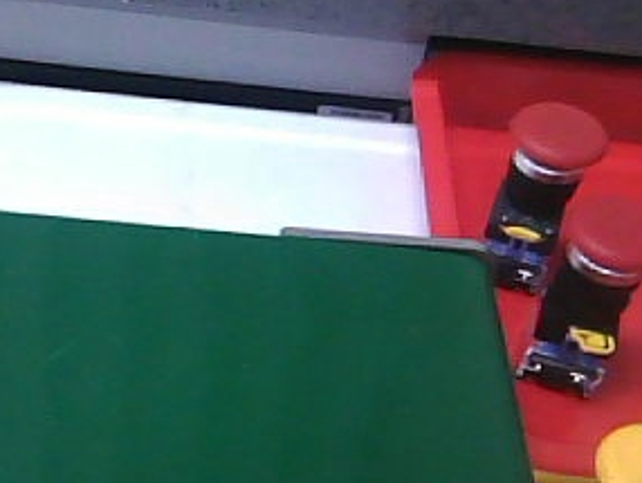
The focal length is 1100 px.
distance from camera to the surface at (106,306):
36.4cm
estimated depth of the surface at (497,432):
35.4cm
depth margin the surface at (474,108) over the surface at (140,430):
24.6cm
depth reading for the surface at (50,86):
55.8cm
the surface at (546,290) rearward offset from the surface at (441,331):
6.7cm
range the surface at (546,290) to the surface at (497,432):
10.7cm
